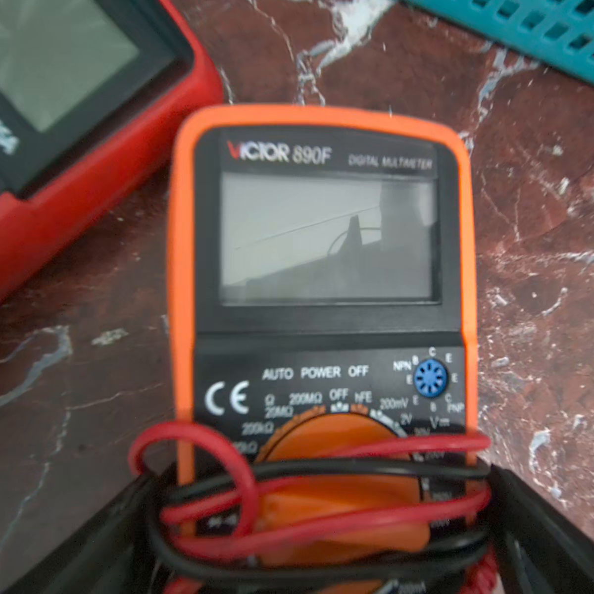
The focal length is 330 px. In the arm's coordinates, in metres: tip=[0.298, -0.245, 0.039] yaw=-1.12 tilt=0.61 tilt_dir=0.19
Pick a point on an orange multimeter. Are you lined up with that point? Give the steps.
Orange multimeter: pixel (321, 237)
Spot straight below the gripper: (324, 483)
Error right in the picture ≈ -0.003 m
Error up in the picture ≈ 0.063 m
Picture right, in the arm's axes = (cos(yaw), sin(yaw)) = (cos(-1.12), sin(-1.12)) = (0.436, -0.900)
Picture up, in the arm's axes = (-sin(yaw), cos(yaw)) = (0.900, 0.436)
Move = error right × picture right + error up × picture up = -0.003 × (0.436, -0.900) + 0.063 × (0.900, 0.436) = (0.055, 0.030) m
New position = tip + move = (0.298, -0.245) + (0.055, 0.030) = (0.353, -0.215) m
Distance to move = √(0.055² + 0.030²) = 0.063 m
Lined up (within 0.02 m)? 0.063 ≥ 0.02, so no
